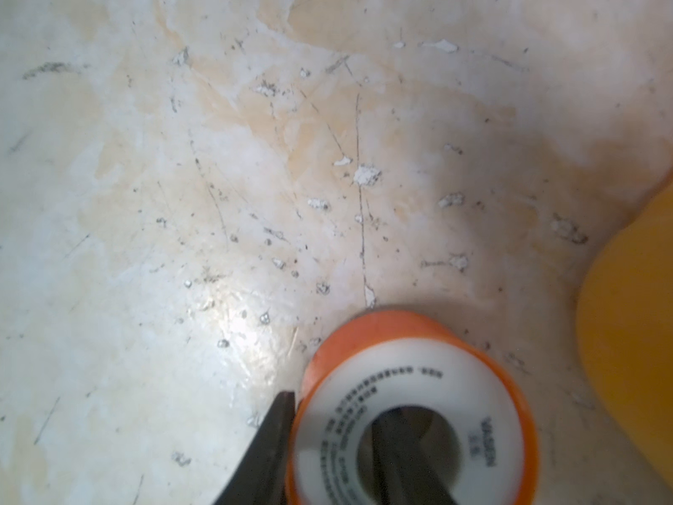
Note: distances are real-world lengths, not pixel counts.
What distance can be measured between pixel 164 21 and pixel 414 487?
157 millimetres

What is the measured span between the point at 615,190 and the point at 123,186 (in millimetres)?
181

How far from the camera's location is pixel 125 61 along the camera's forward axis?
0.337 ft

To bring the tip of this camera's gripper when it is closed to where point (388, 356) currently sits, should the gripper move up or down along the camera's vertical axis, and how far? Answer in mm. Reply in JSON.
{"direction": "up", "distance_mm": 24}

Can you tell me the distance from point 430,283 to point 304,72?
0.284 feet

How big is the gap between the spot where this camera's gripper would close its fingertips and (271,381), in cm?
2.2

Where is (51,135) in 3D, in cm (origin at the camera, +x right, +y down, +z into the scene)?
(-11.0, -4.2, 10.3)

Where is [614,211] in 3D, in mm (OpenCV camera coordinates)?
(99, -14, 106)

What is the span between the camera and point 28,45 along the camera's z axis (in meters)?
0.102

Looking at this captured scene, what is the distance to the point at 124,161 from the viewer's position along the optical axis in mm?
103

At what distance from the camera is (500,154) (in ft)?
0.347

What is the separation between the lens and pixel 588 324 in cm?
9.8

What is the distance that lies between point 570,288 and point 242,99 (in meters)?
0.136

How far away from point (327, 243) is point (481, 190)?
0.194 feet

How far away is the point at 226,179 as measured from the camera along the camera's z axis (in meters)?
0.104

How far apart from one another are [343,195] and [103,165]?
0.303 feet

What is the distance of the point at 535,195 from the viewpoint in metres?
0.106

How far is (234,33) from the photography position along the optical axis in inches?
4.06

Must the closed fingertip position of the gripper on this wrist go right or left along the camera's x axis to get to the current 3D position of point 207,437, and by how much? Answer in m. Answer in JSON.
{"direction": "left", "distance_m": 0.044}

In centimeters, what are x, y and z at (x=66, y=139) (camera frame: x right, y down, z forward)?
(-10.4, -4.0, 10.3)

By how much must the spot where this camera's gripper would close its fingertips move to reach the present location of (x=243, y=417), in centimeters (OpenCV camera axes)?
(-3.1, 0.8, 0.8)

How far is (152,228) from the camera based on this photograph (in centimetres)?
10.4
